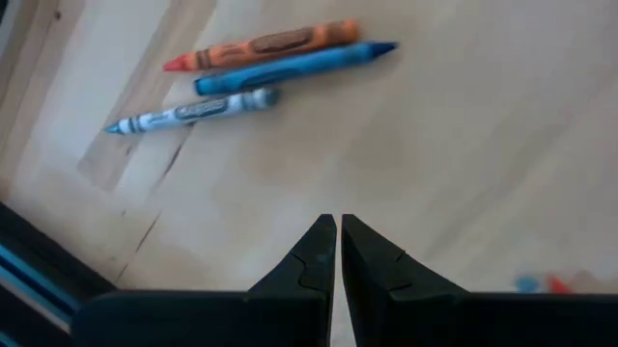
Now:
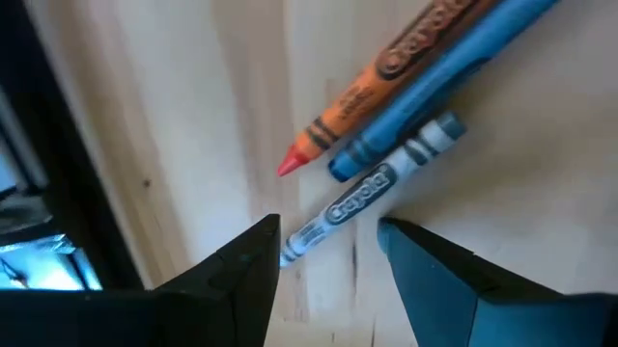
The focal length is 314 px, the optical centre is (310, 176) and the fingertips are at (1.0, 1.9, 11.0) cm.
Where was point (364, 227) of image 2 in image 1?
[193, 137]
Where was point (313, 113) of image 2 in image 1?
[208, 45]
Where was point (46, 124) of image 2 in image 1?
out of view
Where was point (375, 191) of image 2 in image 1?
[212, 109]
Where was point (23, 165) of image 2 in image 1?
out of view
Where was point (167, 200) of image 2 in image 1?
[66, 38]
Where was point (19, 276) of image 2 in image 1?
out of view
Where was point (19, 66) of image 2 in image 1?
out of view
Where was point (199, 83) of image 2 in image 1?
out of view
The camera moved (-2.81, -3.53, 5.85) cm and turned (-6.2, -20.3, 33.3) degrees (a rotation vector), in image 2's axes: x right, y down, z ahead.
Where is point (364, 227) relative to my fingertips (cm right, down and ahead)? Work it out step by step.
Match in image 1: (193, 137)
Lens distortion: small
With the camera's turn undone = (193, 137) rotated by (6.2, 20.3, -33.3) degrees = (292, 144)
Shift in y = 144 - 227 = -83 px
Pixels from centre = 144 - 176 = -32 px
Depth = (focal length * move down - pixels from centre * move ahead) / shift = (314 * (-3.53) - (-32) * 5.85) / (-83) = (-1108.42 - (-187.2)) / (-83) = -921.22 / (-83) = 11.1 cm
Right of the camera = (x - centre x) * depth / focal length = (364 - 310) * 11.1 / 314 = 1.9 cm
Down from the camera = (y - centre y) * depth / focal length = (227 - 176) * 11.1 / 314 = 1.8 cm
From the fingertips = (right, down, depth) - fingertips = (1.9, 1.8, 11.1) - (1.0, 1.9, 11.0) = (0.9, -0.1, 0.1) cm
Would the fingertips close on that exact spot? yes
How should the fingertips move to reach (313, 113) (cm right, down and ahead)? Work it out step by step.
Match in image 1: (208, 45)
Lens distortion: small
With the camera's turn undone = (208, 45) rotated by (6.2, 20.3, -33.3) degrees = (254, 63)
Shift in x = 254 - 313 = -59 px
Pixels from centre = 254 - 310 = -56 px
Depth = (focal length * move right - pixels from centre * move ahead) / shift = (314 * (-2.81) - (-56) * 5.85) / (-59) = (-882.34 - (-327.6)) / (-59) = -554.74 / (-59) = 9.4 cm
Right of the camera = (x - centre x) * depth / focal length = (313 - 310) * 9.4 / 314 = 0.1 cm
Down from the camera = (y - centre y) * depth / focal length = (113 - 176) * 9.4 / 314 = -1.9 cm
From the fingertips = (right, down, depth) - fingertips = (0.1, -1.9, 9.4) - (1.0, 1.9, 11.0) = (-0.9, -3.8, -1.6) cm
Would the fingertips close on that exact spot? no
